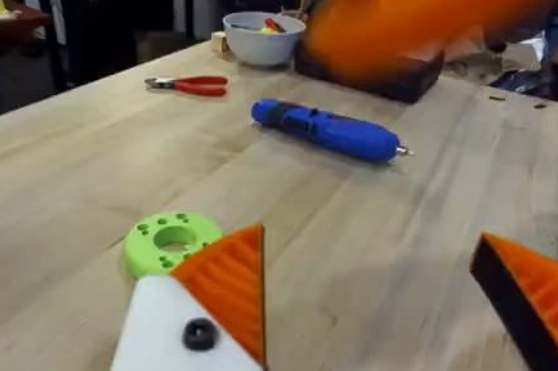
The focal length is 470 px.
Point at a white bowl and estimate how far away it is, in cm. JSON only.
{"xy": [260, 49], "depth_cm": 82.8}
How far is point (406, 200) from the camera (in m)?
0.54
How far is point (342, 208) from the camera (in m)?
0.52
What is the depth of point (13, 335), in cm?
34.7
